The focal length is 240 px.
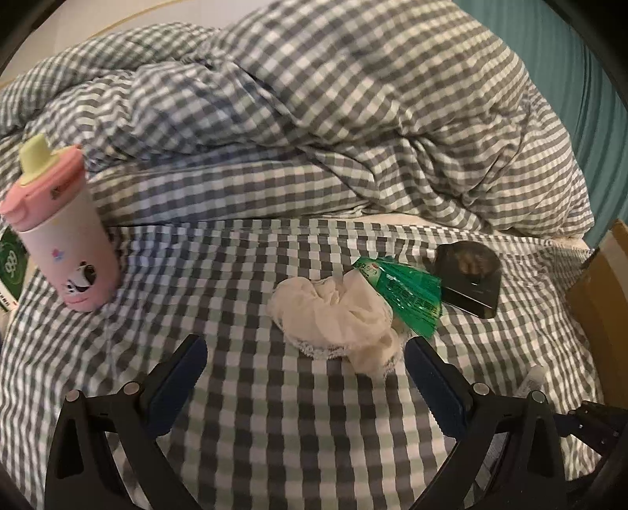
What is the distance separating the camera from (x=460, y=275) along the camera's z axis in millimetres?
168

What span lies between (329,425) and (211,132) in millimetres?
233

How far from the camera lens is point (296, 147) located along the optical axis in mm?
211

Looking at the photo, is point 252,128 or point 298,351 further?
point 252,128

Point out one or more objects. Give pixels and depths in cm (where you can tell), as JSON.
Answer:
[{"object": "crumpled cream lace cloth", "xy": [334, 318]}, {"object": "cardboard container", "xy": [605, 298]}, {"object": "teal curtain", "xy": [597, 79]}, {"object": "black box", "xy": [467, 275], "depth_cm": 16.7}, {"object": "pink bottle", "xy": [67, 235]}, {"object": "green foil packet", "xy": [404, 290], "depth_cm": 14.1}]

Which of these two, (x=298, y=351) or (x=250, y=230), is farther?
(x=250, y=230)

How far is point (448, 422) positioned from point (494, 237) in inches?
11.64

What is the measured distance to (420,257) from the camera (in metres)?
0.22

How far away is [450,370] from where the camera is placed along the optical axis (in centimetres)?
7.5

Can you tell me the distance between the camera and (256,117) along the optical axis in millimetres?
170

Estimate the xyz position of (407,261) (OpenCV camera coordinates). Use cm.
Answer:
(9.6, -0.7, 21.2)

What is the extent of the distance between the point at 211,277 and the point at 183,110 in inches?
5.74

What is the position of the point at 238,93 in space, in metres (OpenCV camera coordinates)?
(-0.053, -0.141, 0.152)

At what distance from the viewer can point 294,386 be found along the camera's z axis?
0.13m

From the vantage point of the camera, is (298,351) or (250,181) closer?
(298,351)

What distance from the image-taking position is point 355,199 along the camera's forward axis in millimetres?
255

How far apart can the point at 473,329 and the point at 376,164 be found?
18.8 cm

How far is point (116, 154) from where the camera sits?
17.4cm
